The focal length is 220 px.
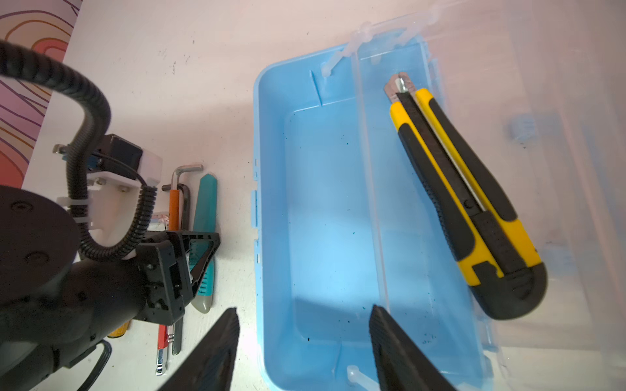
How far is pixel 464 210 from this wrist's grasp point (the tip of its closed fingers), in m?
0.116

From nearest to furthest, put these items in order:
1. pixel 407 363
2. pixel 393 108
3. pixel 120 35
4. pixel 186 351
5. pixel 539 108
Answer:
pixel 407 363 < pixel 393 108 < pixel 539 108 < pixel 186 351 < pixel 120 35

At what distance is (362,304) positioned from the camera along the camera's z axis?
22.1cm

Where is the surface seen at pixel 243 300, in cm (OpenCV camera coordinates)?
(-6.7, 11.6, 25.7)

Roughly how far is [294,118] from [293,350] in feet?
0.792

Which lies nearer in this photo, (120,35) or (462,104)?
(462,104)

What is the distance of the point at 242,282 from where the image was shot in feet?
0.859

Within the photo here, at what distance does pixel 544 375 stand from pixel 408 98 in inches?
9.24

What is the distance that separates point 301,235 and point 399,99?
0.158m

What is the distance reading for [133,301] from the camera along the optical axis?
0.170 m

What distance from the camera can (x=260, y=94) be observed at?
220mm

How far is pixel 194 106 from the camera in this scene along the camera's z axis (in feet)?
1.092

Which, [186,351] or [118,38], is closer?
[186,351]

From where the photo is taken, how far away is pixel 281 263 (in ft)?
0.735

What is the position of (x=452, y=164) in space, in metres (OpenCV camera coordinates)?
(0.099, -0.018, 0.143)

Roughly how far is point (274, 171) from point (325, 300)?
0.138m

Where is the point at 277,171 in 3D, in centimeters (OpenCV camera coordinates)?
(-2.6, -2.4, 23.9)

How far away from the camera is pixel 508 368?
183 millimetres

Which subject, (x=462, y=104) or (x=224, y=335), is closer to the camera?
(x=224, y=335)

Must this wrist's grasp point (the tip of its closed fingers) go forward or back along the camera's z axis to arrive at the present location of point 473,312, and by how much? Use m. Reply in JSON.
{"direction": "forward", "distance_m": 0.045}

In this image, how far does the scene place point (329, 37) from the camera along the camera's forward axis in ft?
0.949

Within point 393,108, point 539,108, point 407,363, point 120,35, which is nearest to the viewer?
point 407,363

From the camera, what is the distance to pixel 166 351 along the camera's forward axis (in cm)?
27.2

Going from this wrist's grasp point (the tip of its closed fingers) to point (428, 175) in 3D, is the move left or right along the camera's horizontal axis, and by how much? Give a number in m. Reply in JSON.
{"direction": "right", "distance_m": 0.086}

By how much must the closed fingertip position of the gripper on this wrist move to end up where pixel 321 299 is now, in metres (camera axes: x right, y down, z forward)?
(0.023, 0.054, 0.137)

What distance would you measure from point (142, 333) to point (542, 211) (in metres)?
0.460

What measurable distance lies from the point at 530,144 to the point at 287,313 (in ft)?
0.920
